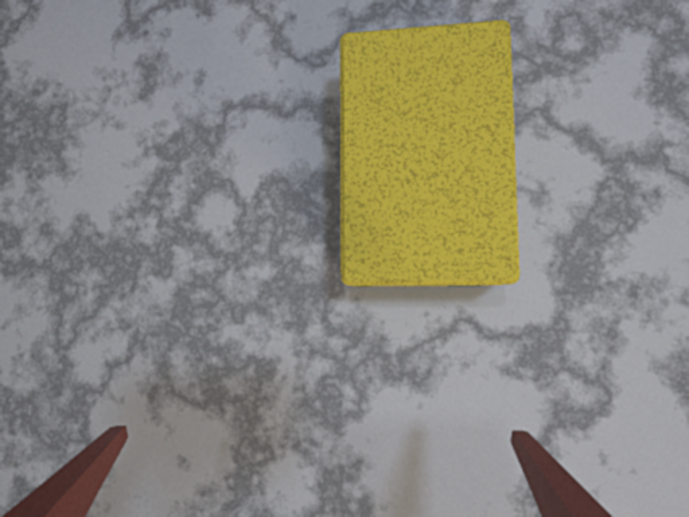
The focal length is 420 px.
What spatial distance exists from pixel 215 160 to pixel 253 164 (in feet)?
0.07

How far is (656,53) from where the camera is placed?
0.20 m

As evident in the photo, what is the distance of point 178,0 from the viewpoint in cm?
22.9

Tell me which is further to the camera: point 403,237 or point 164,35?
point 164,35

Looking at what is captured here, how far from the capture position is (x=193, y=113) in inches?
8.76

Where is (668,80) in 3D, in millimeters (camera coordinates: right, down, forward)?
(149, -82, 193)

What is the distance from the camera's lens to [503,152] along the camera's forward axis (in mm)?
166

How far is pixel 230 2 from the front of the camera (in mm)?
225

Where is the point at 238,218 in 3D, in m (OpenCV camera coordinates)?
(-0.054, -0.020, 0.215)

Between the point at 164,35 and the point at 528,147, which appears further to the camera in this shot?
the point at 164,35

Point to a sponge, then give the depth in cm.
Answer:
(428, 156), 17.0 cm

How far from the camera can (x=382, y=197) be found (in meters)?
0.17

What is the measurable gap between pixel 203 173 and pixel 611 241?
20.0 cm

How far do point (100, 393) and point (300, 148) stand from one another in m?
0.16

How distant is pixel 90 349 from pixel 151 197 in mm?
85

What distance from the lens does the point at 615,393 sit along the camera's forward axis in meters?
0.19

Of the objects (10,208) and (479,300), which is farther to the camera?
(10,208)

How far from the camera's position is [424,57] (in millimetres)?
173
